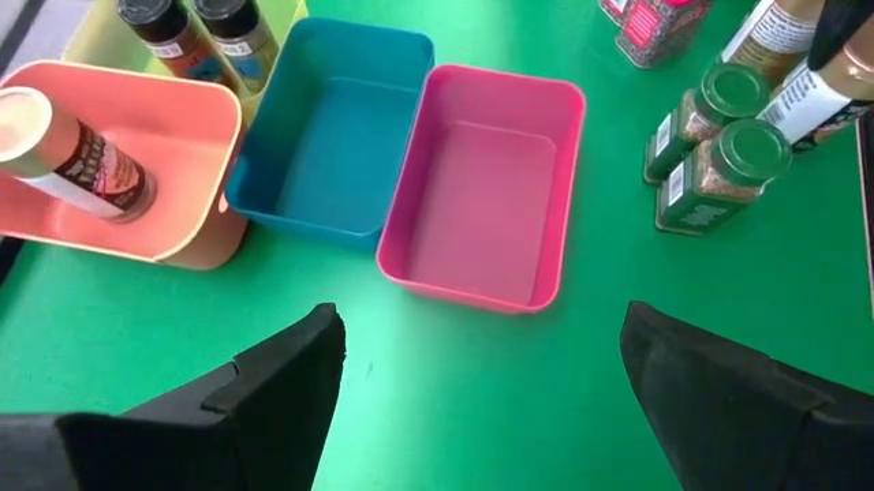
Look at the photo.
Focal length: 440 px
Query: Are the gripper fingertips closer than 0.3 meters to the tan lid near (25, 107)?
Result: no
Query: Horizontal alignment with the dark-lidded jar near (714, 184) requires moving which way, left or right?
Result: right
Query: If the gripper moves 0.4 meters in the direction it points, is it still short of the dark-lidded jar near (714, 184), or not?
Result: no
